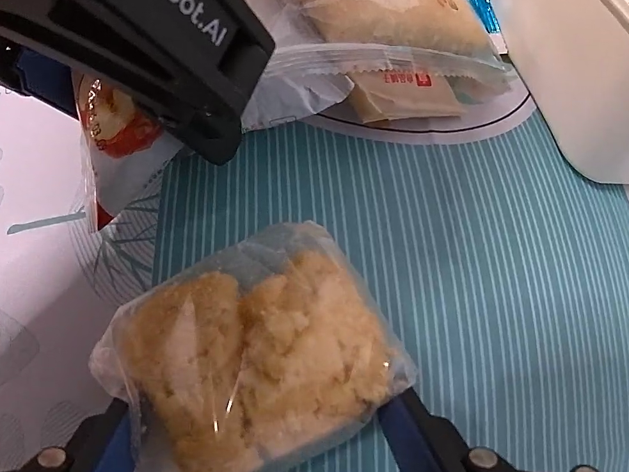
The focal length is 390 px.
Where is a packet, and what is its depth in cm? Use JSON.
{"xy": [263, 355], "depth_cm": 10.4}
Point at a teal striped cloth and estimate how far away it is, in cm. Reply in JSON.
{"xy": [508, 269], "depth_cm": 13.5}
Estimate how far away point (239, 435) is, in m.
0.10
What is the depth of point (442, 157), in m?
0.15
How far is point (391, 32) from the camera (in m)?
0.12
